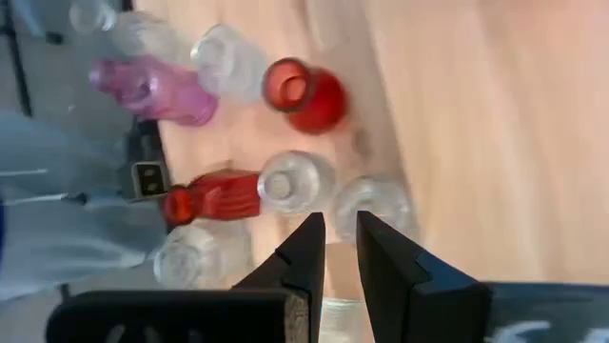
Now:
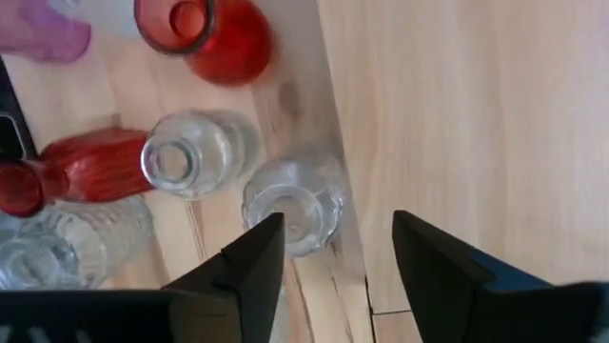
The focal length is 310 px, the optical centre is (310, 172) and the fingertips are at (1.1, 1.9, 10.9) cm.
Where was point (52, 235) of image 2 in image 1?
[192, 243]
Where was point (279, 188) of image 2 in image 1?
[356, 205]
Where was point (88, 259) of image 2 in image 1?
[214, 263]
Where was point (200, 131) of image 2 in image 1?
[299, 164]
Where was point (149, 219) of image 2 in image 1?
[249, 241]
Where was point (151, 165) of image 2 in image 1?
[264, 189]
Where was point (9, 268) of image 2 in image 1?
[163, 266]
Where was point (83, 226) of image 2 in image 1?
[210, 238]
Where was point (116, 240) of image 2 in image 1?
[230, 251]
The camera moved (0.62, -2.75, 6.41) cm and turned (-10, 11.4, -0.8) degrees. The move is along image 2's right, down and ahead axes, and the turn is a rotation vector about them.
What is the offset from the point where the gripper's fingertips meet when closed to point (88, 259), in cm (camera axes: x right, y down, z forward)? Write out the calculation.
Same point in image 1: (214, 263)
Lens distortion: small
Corrected for the turn = (214, 263) rotated by (10, -11.4, 0.8) degrees = (145, 210)
Shift in x = 145 − 88 = 57 px
Pixels from centre = 145 − 310 = -165 px
Depth = (focal length × move right − pixels from centre × move ahead) / shift = (310 × 0.62 − (-165) × 6.41) / 57 = (192.2 − (-1057.65)) / 57 = 1249.85 / 57 = 21.9 cm
Right of the camera ≈ -15.9 cm
Down from the camera ≈ 6.2 cm
Offset = (right, down, depth) − fingertips = (-15.9, 6.2, 21.9) − (1.1, 1.9, 10.9) = (-17.0, 4.3, 11.0) cm
Between the fingers? no
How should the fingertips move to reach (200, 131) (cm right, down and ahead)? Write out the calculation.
Same point in image 1: (299, 164)
Lens distortion: small
Corrected for the turn = (299, 164) rotated by (10, -11.4, 0.8) degrees = (235, 107)
Shift in x = 235 − 200 = 35 px
Pixels from centre = 235 − 310 = -75 px
Depth = (focal length × move right − pixels from centre × move ahead) / shift = (310 × 0.62 − (-75) × 6.41) / 35 = (192.2 − (-480.75)) / 35 = 672.95 / 35 = 19.2 cm
Right of the camera = (x − centre x) × depth / focal length = (200 − 310) × 19.2 / 310 = -6.8 cm
Down from the camera = (y − centre y) × depth / focal length = (131 − 172) × 19.2 / 310 = -2.5 cm
Offset = (right, down, depth) − fingertips = (-6.8, -2.5, 19.2) − (1.1, 1.9, 10.9) = (-7.9, -4.4, 8.3) cm
Between the fingers? no
